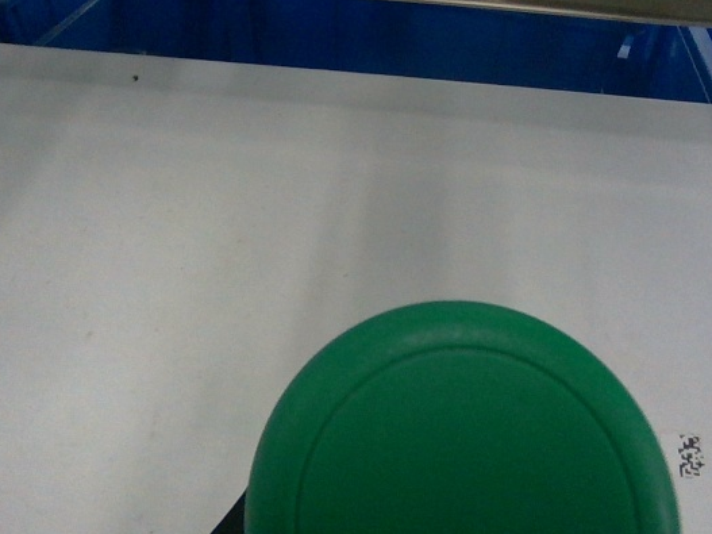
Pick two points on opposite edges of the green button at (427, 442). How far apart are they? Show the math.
Real size ≈ 5.2 cm
Opposite edges: (260, 442), (658, 442)
Apparent size = 658 − 260 = 398 px
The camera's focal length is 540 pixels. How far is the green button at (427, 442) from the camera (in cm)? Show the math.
Distance from the camera = focal length × real size ÷ apparent size = 540 × 5.2 ÷ 398 = 7.1 cm
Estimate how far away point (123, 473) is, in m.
0.23
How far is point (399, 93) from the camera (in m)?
0.36
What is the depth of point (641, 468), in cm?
6.5
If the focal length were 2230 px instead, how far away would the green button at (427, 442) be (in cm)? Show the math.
Distance from the camera = focal length × real size ÷ apparent size = 2230 × 5.2 ÷ 398 = 29.1 cm
